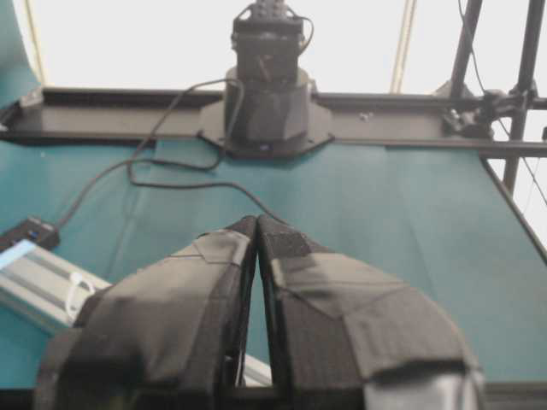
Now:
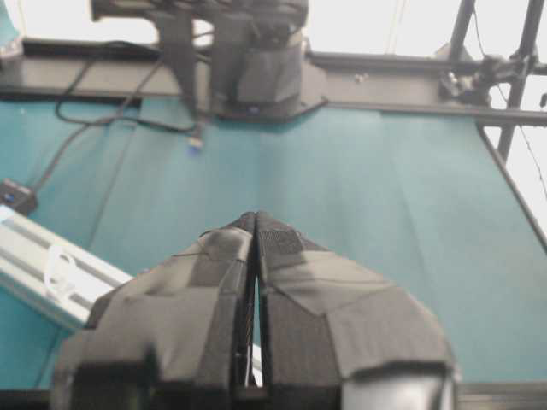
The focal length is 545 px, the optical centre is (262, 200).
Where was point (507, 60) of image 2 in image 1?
[506, 95]
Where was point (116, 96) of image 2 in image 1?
[132, 138]
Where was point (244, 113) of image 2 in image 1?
[255, 151]
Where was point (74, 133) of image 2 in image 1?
[94, 175]
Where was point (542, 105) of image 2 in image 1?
[544, 138]
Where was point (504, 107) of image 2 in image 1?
[506, 139]
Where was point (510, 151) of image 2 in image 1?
[516, 182]
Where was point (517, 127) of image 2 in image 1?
[521, 159]
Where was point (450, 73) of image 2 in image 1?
[452, 110]
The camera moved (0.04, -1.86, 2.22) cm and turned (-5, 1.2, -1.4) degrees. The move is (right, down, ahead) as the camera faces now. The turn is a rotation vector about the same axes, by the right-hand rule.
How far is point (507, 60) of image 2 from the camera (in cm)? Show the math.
Match in image 1: (506, 95)
Lens distortion: small
With the camera's turn undone = (506, 95) rotated by (5, -1.2, 1.4) degrees = (500, 52)
Shift in y = 52 - 60 = -8 px, too small to triangulate
Depth by eye ~ 81.4 cm
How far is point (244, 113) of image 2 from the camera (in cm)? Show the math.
Match in image 1: (255, 151)
Lens distortion: small
With the camera's turn undone = (255, 151) rotated by (5, -1.2, 1.4) degrees = (245, 102)
Shift in y = 102 - 113 = -11 px
Pixels from centre = 102 - 200 = -98 px
Depth = (focal length * move down - pixels from centre * move ahead) / shift = (545 * (-1.86) - (-98) * 2.22) / (-11) = (-1013.7 - (-217.56)) / (-11) = -796.14 / (-11) = 72.4 cm
